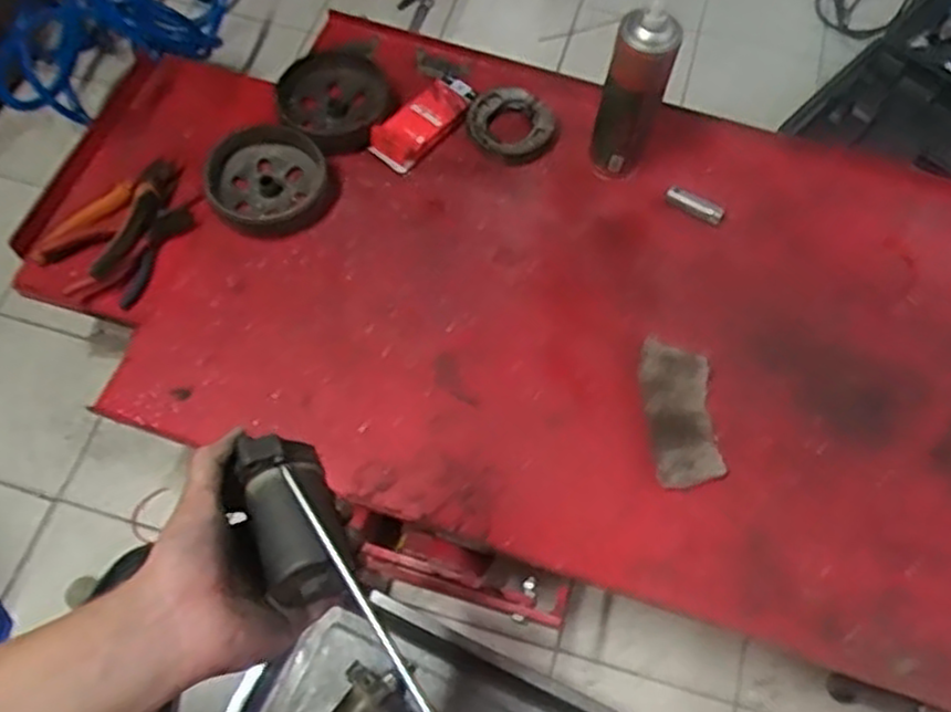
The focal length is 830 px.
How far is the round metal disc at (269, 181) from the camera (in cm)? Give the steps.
Edge pixels: (203, 181), (335, 181)
Physical size ≈ 14.7 cm
Size in the image = 335 - 203 = 132 px
Depth = focal length * physical size / size in the image = 830 * 14.7 / 132 = 92.4 cm
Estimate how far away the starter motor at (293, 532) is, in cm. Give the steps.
Edge pixels: (259, 436), (315, 601)
Physical size ≈ 10.3 cm
Size in the image = sqrt((315 - 259)^2 + (601 - 436)^2) = 174 px
Depth = focal length * physical size / size in the image = 830 * 10.3 / 174 = 49.1 cm
